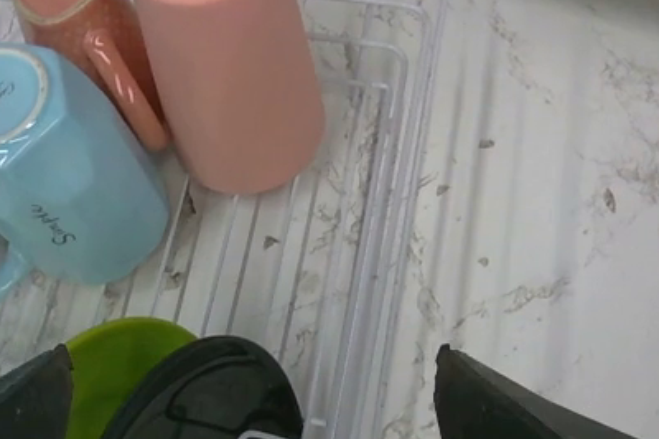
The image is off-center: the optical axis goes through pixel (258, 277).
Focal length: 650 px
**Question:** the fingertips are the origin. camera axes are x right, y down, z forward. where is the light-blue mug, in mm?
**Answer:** (-83, -69, 98)

